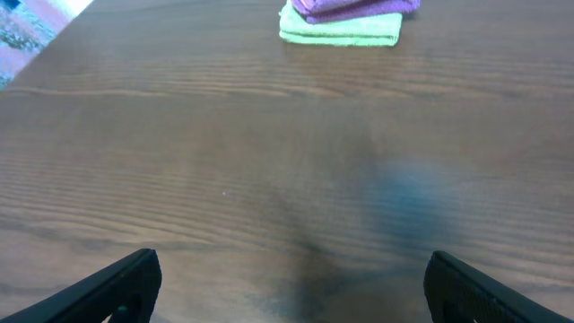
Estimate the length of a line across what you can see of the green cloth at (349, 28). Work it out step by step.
Real span ≈ 15.0 cm
Edge pixels: (280, 20), (398, 34)
Span in pixels = √((398 − 280)² + (34 − 20)²) = 119 px
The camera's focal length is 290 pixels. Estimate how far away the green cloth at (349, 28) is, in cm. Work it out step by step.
Depth = focal length × real span / span in pixels = 290 × 15.0 / 119 = 36.6 cm
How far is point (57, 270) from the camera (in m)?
0.26
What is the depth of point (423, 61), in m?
0.33
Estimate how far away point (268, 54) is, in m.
0.39
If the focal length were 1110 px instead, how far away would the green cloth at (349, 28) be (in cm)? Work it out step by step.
Depth = focal length × real span / span in pixels = 1110 × 15.0 / 119 = 139.9 cm
